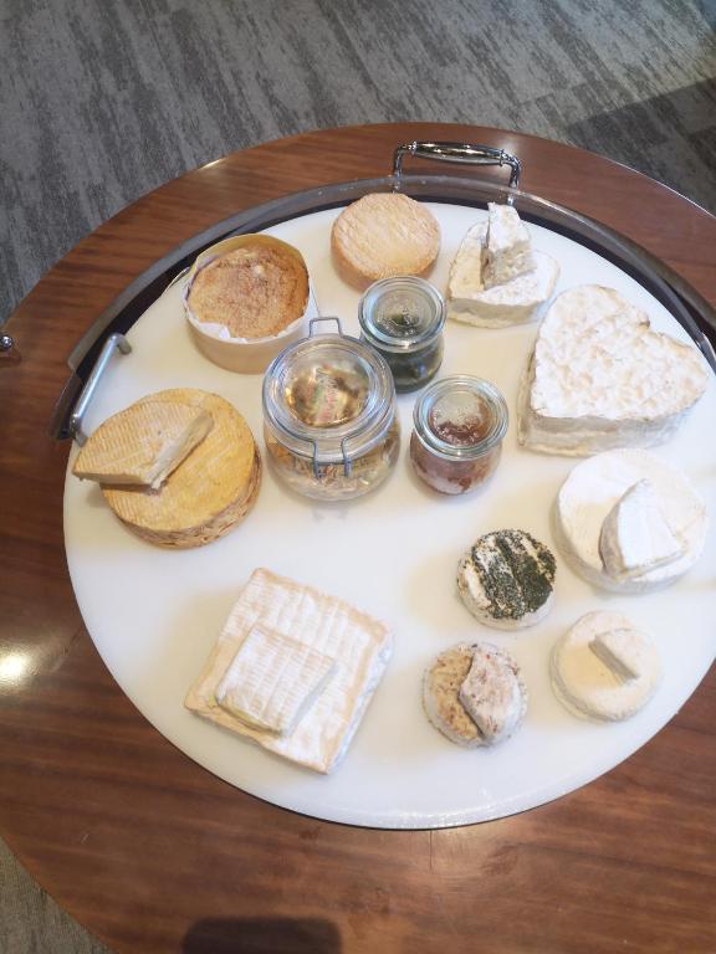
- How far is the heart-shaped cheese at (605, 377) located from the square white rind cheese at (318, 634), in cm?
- ~28.3 cm.
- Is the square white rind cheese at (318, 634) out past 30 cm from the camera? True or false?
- True.
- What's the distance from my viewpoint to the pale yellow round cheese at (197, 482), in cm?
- ~76.3 cm.
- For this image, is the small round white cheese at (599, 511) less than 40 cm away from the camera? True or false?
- False.
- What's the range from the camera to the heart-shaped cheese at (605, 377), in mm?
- ~785 mm.
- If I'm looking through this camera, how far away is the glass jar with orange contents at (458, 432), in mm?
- ~756 mm.
